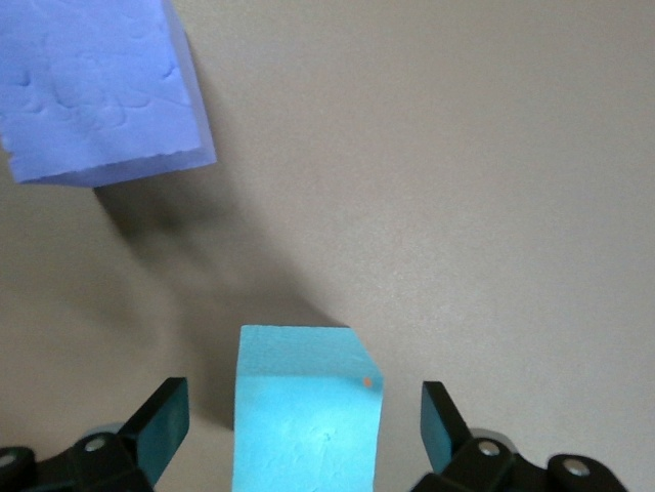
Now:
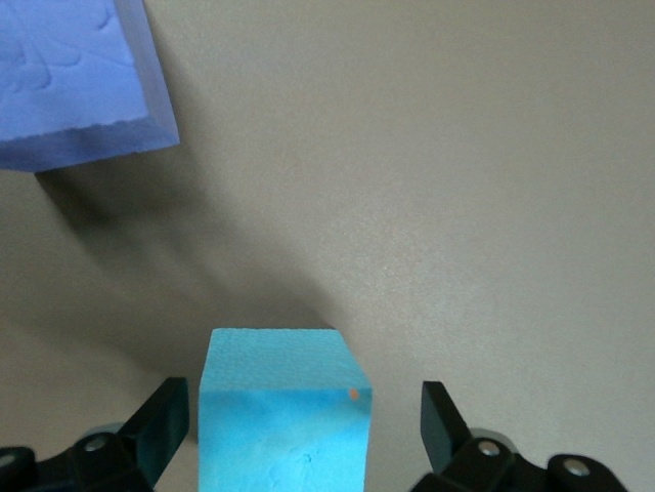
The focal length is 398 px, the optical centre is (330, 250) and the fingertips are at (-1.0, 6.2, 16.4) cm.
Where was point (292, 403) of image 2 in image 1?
[314, 389]
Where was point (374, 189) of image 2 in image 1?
[386, 202]
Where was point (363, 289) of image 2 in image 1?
[375, 292]
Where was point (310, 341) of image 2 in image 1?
[328, 338]
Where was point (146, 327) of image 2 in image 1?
[184, 322]
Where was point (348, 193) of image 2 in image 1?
[363, 206]
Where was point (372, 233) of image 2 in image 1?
[383, 241]
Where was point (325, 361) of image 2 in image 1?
[342, 354]
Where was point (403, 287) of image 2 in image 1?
[411, 291]
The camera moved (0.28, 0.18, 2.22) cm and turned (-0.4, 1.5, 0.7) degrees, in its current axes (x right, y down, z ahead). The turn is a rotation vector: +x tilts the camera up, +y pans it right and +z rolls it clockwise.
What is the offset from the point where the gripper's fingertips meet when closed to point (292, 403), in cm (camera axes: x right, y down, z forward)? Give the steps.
Same point in image 1: (314, 389)
Lens distortion: small
With the camera's turn undone = (314, 389) rotated by (0.4, -1.5, -0.7) degrees = (305, 386)
Disparity in y = 386 - 403 = -17 px
Pixels from centre = 386 - 250 = 136 px
Depth = (focal length * move down - pixels from centre * move ahead) / disparity = (398 * 0.18 - 136 * 2.22) / (-17) = (71.64 - 301.92) / (-17) = -230.28 / (-17) = 13.5 cm
Right of the camera = (x - centre x) * depth / focal length = (292 - 330) * 13.5 / 398 = -1.3 cm
Down from the camera = (y - centre y) * depth / focal length = (403 - 250) * 13.5 / 398 = 5.2 cm
Offset = (right, down, depth) - fingertips = (-1.3, 5.2, 13.5) - (-1.0, 6.2, 16.4) = (-0.3, -1.0, -2.9) cm
Would the fingertips close on that exact spot? maybe
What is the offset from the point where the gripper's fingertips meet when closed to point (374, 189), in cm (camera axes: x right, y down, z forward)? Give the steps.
Same point in image 1: (386, 202)
Lens distortion: small
With the camera's turn undone = (386, 202) rotated by (0.4, -1.5, -0.7) degrees = (375, 199)
Disparity in y = 199 - 189 = 10 px
Pixels from centre = 199 - 250 = -51 px
Depth = (focal length * move down - pixels from centre * move ahead) / disparity = (398 * 0.18 - (-51) * 2.22) / 10 = (71.64 - (-113.22)) / 10 = 184.86 / 10 = 18.5 cm
Right of the camera = (x - centre x) * depth / focal length = (374 - 330) * 18.5 / 398 = 2.0 cm
Down from the camera = (y - centre y) * depth / focal length = (189 - 250) * 18.5 / 398 = -2.8 cm
Offset = (right, down, depth) - fingertips = (2.0, -2.8, 18.5) - (-1.0, 6.2, 16.4) = (3.0, -9.0, 2.1) cm
Would the fingertips close on that exact spot? no
